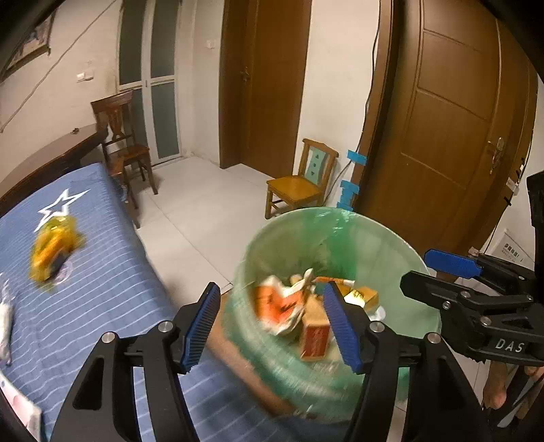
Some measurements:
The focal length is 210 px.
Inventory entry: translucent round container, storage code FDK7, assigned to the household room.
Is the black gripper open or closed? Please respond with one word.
Open
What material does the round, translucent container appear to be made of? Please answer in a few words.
It appears to be plastic.
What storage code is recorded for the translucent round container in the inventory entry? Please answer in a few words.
Storage code FDK7
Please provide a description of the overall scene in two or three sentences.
The photo shows an indoor room with a pale floor, light walls, and brown wooden doors and chairs. A surface covered in blue patterned fabric occupies the left side, with a few items resting on it. In the foreground, black gripper parts are visible near a round, translucent container holding several small items.
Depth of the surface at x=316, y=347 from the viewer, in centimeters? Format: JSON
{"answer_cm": 19.0}
